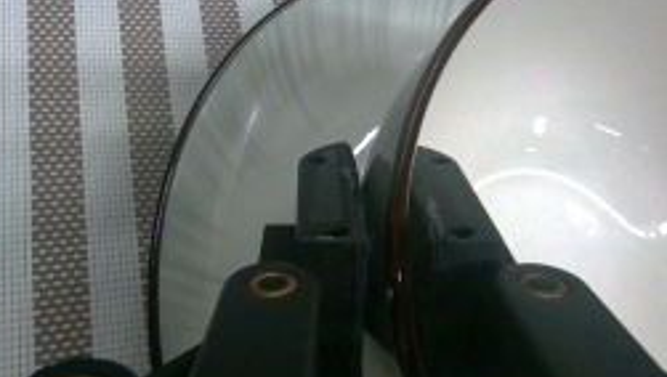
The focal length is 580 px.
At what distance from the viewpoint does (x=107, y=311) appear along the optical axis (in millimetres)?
129

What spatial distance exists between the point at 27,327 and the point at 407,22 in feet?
0.397

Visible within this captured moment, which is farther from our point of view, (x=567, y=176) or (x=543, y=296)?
(x=567, y=176)

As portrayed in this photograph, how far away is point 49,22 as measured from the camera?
0.489 ft

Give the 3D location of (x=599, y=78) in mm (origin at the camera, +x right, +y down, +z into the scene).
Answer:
(69, -29, 151)

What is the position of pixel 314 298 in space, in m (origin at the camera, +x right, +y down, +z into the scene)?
(-0.002, 0.013, 0.070)

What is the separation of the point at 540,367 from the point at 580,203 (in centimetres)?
12.5

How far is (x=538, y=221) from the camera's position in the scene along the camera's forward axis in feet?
0.556

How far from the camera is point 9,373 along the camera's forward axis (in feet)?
0.387

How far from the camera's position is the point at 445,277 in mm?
76

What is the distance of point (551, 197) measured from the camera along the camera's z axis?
170mm

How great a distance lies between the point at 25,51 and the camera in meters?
0.144

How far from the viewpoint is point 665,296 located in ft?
0.556

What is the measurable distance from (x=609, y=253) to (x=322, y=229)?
4.89 inches

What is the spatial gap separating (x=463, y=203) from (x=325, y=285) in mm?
25

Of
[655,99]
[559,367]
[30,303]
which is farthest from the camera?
[655,99]

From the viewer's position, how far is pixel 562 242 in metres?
0.171

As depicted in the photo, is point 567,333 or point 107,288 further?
point 107,288

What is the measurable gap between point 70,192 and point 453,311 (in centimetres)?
9.8

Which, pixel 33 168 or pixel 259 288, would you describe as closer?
pixel 259 288

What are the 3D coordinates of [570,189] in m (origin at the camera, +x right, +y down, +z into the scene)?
(0.069, 0.000, 0.171)

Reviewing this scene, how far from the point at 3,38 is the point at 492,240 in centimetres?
13.1

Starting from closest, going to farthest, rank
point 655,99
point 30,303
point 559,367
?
point 559,367
point 30,303
point 655,99
